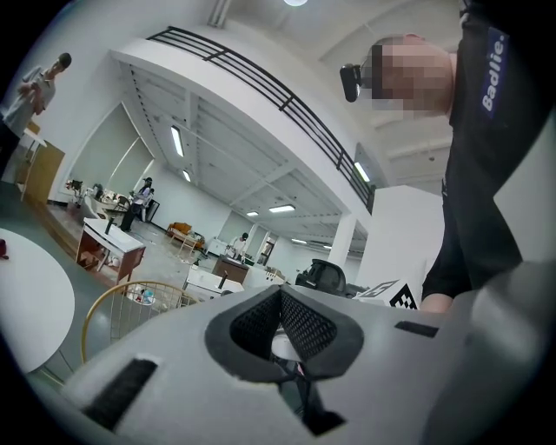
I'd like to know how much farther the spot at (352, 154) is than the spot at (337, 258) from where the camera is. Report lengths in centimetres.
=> 81
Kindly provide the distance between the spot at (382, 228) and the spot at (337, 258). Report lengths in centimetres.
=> 151
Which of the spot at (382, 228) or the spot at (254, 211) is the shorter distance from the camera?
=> spot at (382, 228)
